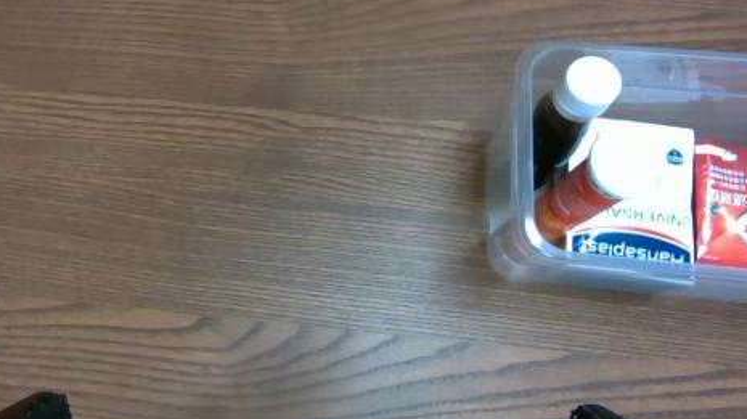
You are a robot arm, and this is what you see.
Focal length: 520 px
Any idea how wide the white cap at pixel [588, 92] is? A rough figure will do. About 3 cm.
